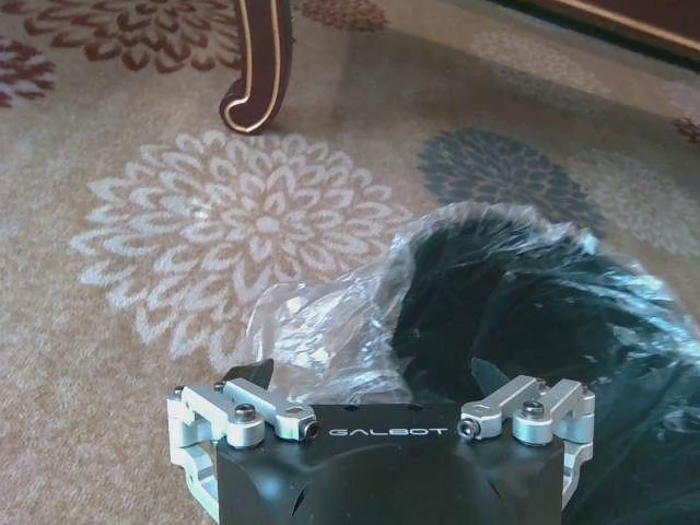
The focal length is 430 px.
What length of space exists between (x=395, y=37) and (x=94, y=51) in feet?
2.363

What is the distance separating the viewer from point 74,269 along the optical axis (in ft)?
1.557

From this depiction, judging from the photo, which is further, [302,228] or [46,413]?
[302,228]

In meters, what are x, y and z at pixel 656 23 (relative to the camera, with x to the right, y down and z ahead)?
(0.379, -0.309, 0.538)

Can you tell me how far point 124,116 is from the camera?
25.85 inches

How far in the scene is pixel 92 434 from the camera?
0.378 m

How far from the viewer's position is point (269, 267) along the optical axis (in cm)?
54.9

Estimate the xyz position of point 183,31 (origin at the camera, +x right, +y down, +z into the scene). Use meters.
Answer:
(-0.344, -0.482, 0.863)

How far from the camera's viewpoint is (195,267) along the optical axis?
0.518 m

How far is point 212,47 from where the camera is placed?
852 mm

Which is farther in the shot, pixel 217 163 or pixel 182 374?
pixel 217 163

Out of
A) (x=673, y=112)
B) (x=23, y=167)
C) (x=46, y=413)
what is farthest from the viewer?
(x=673, y=112)

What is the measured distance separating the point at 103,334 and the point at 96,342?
0.036ft

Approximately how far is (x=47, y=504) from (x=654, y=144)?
4.612ft

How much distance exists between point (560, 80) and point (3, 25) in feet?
4.308

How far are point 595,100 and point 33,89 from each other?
52.25 inches

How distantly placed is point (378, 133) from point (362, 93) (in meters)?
0.139

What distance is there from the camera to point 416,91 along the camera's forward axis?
0.964 metres

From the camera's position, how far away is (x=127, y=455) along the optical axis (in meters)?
0.376

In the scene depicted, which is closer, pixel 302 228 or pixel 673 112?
pixel 302 228

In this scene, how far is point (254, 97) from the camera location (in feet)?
2.167

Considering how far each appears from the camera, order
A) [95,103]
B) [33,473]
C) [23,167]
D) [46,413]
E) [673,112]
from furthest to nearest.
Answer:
[673,112] → [95,103] → [23,167] → [46,413] → [33,473]

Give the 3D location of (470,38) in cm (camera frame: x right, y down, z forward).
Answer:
(34.9, -68.8, 127.7)
